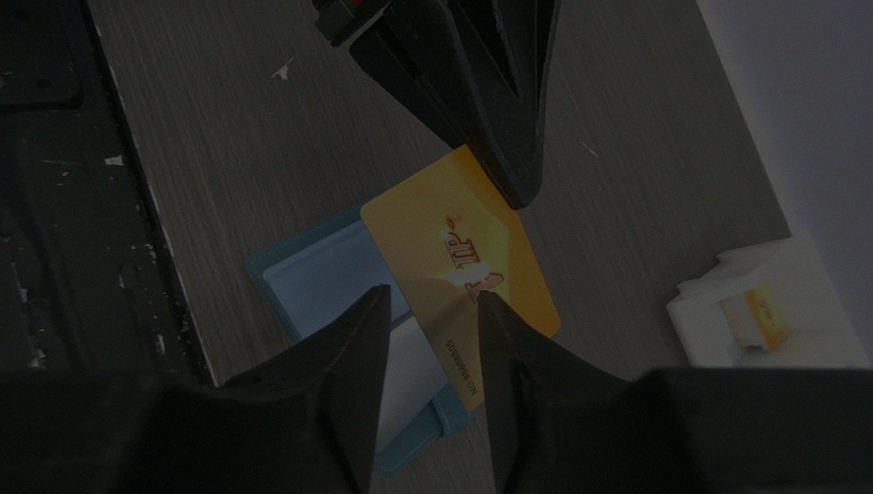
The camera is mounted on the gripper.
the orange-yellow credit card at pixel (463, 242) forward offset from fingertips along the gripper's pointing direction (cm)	1.7
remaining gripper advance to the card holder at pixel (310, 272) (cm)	8.2
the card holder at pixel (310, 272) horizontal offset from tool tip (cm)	left 7.7
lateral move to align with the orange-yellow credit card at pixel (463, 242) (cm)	right 1.1
